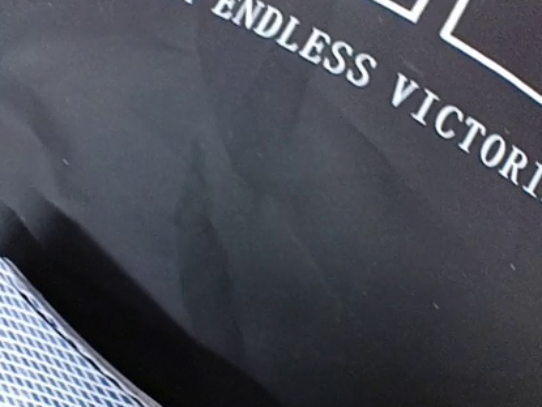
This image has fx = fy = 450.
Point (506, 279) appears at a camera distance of 0.086 m.
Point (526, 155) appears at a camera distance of 0.085 m.
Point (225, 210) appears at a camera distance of 0.100 m.
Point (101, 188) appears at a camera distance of 0.107 m.
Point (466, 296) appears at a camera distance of 0.088 m.
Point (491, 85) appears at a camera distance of 0.087 m.
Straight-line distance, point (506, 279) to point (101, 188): 0.098 m.
